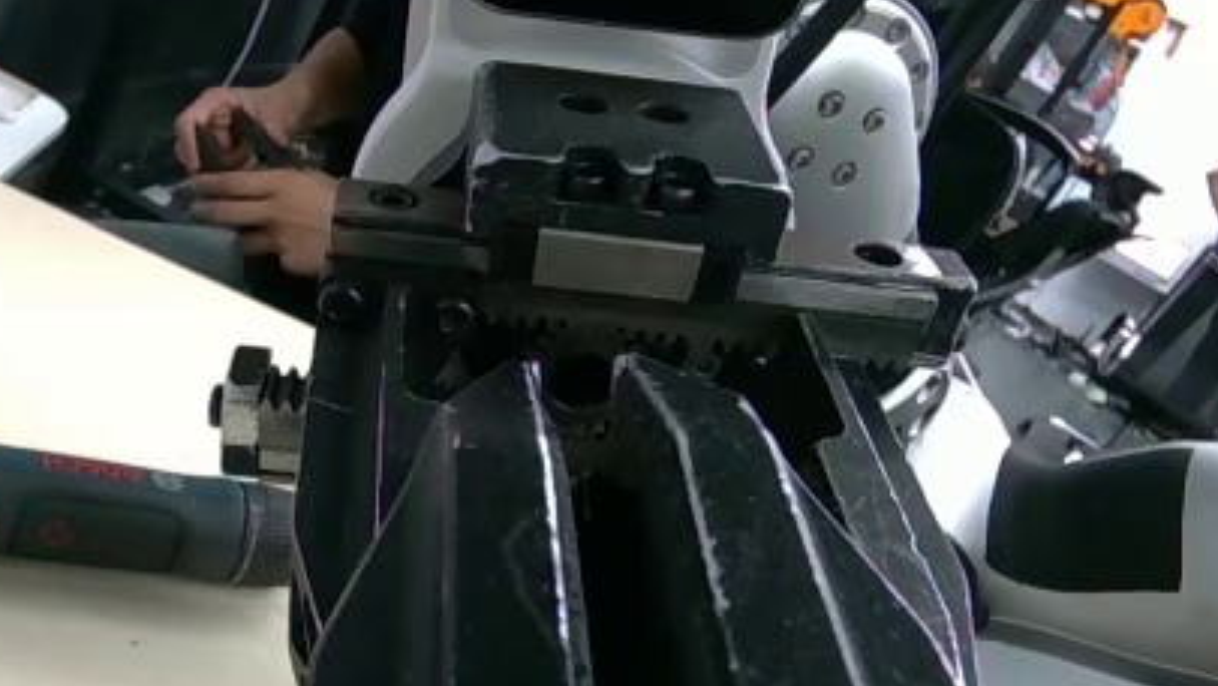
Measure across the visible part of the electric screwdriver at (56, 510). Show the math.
Actual size ≈ 3.5 cm
Opposite edges: (50, 558), (64, 454)
Size in the image = √((64 - 50)² + (558 - 454)²) = 105 px
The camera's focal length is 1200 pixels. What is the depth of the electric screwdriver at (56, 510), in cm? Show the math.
Depth = focal length × actual size / size in the image = 1200 × 3.5 / 105 = 40.0 cm
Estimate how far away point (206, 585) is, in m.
0.424
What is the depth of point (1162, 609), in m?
0.296
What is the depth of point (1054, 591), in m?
0.311
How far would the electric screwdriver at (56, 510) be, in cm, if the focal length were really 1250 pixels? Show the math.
Depth = focal length × actual size / size in the image = 1250 × 3.5 / 105 = 41.7 cm
